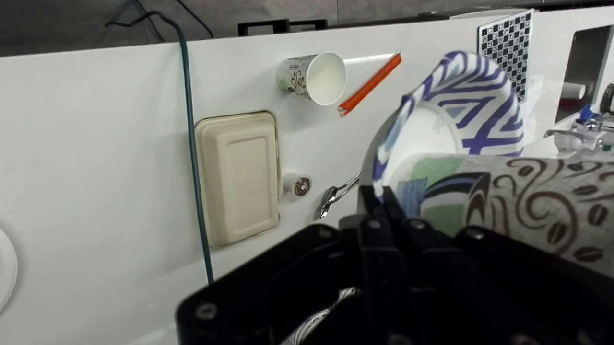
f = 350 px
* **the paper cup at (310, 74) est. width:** 76 mm.
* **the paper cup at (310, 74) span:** 123 mm.
